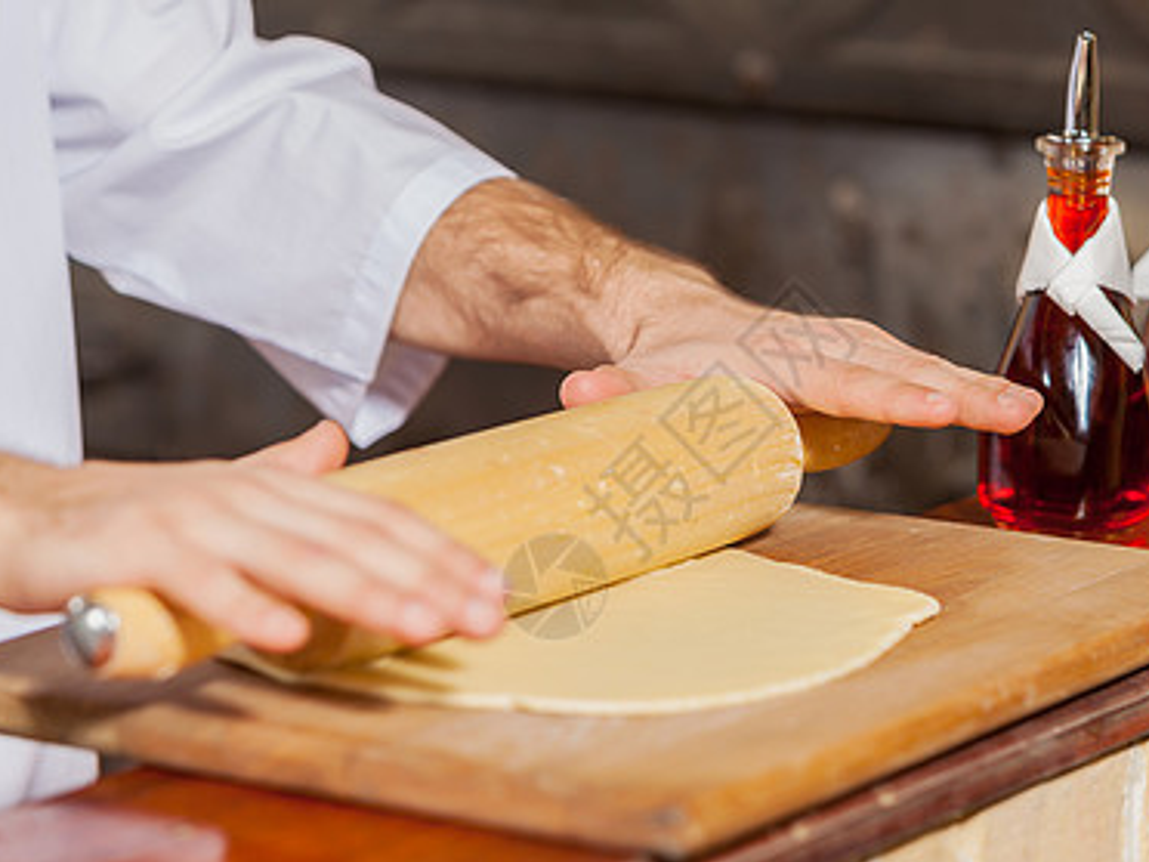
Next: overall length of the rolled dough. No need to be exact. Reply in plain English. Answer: Somewhere around 1 ft.
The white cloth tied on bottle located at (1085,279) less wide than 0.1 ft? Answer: no
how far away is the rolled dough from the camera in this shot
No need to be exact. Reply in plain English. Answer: I'd say 4 ft.
